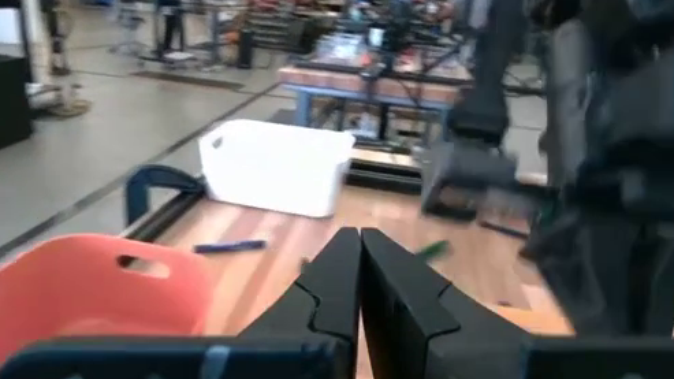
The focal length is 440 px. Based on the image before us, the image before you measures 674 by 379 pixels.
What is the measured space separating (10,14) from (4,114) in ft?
4.566

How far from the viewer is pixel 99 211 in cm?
226.2

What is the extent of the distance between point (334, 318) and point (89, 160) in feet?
10.533

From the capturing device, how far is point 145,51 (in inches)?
202.62

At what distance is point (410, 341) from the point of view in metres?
0.067

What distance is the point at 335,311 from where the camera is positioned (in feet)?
0.215

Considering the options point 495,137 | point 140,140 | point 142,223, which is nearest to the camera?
point 142,223

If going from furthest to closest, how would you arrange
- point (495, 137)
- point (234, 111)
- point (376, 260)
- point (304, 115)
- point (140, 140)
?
point (234, 111) → point (140, 140) → point (304, 115) → point (495, 137) → point (376, 260)

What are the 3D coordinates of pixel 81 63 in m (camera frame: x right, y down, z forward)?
(-2.990, -1.470, 5.019)

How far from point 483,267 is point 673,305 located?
0.302 meters

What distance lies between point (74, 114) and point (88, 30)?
1913 mm

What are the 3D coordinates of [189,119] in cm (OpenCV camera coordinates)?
(-128.0, -60.5, 378.5)

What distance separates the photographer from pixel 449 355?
55mm

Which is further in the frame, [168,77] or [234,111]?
[168,77]

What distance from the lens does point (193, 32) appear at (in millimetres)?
5186

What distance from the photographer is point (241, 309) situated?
0.411 metres

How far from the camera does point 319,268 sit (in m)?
0.081

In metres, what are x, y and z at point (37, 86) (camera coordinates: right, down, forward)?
(-2.545, -0.870, 3.639)

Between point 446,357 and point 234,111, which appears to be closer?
point 446,357

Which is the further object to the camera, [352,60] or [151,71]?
[151,71]

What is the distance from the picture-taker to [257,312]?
1.345 feet

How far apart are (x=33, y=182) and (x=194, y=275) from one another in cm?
268.9

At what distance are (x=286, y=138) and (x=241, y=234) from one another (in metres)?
0.205
